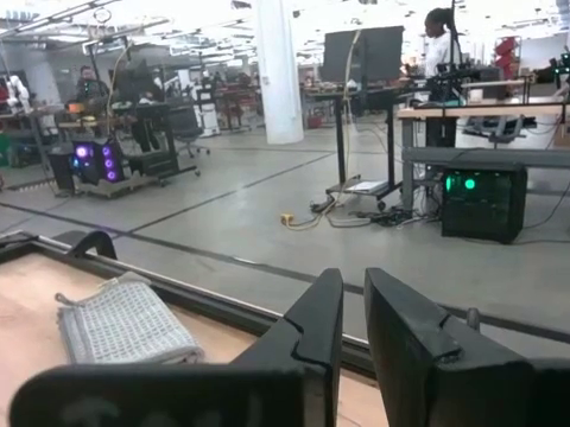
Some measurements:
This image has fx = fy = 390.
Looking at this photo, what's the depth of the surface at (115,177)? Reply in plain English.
The depth is 423 cm.
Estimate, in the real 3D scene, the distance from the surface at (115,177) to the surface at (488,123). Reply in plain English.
About 364 cm, straight-line.
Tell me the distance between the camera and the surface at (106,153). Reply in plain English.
It's 413 cm away.
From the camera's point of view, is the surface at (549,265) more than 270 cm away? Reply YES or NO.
NO
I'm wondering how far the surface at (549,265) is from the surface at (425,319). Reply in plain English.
Close to 257 cm.
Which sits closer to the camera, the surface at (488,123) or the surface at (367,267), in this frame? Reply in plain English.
The surface at (367,267), it seems.
